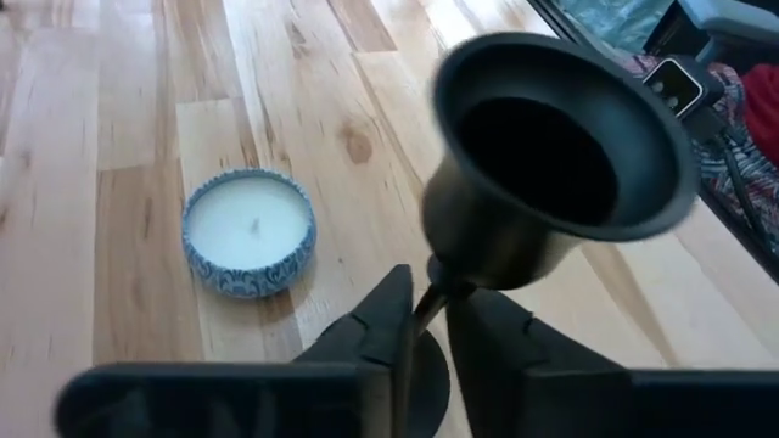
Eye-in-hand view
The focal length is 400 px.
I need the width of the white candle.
56 millimetres.

